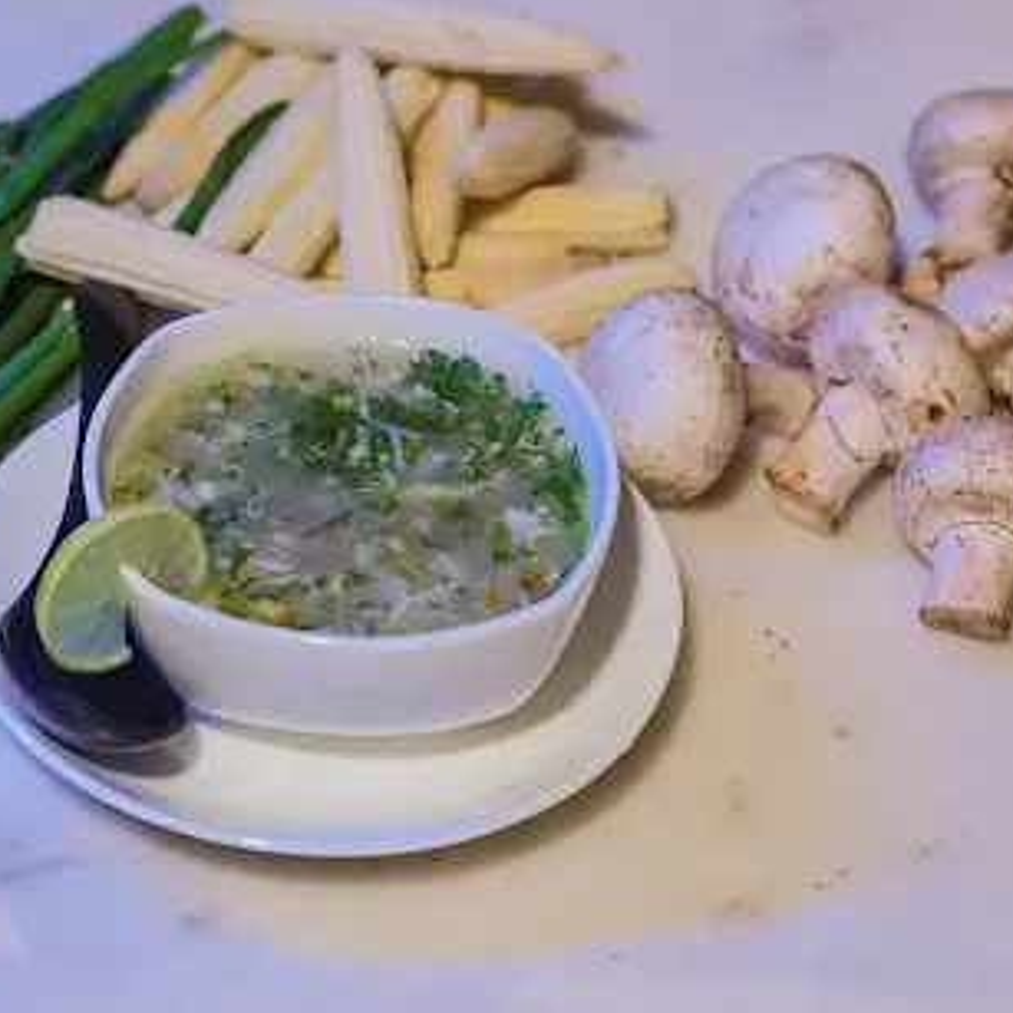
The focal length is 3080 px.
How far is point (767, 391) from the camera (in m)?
0.776
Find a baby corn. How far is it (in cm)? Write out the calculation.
Position in the image: (404, 31)
Endpoints: (226, 4), (618, 61)
Size in pixels = √((618 − 226)² + (61 − 4)²) = 396 px
Real size ≈ 11.0 cm
Distance = focal length × real size ÷ size in pixels = 3080 × 11.0 ÷ 396 = 85.6 cm
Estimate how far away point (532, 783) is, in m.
0.669
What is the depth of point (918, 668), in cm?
72.5
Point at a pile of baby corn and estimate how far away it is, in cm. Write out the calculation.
Position in the image: (364, 169)
Endpoints: (47, 202), (668, 202)
Size in pixels = 668 − 47 = 621 px
Real size ≈ 16.8 cm
Distance = focal length × real size ÷ size in pixels = 3080 × 16.8 ÷ 621 = 83.3 cm
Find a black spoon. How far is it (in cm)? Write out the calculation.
Position in the image: (18, 635)
Endpoints: (87, 750), (100, 285)
Size in pixels = √((100 − 87)² + (750 − 285)²) = 465 px
Real size ≈ 9.9 cm
Distance = focal length × real size ÷ size in pixels = 3080 × 9.9 ÷ 465 = 65.6 cm
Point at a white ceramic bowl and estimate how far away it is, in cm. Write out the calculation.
Position in the image: (328, 658)
Endpoints: (268, 301), (427, 730)
Size in pixels = √((427 − 268)² + (730 − 301)²) = 458 px
Real size ≈ 9.7 cm
Distance = focal length × real size ÷ size in pixels = 3080 × 9.7 ÷ 458 = 65.2 cm
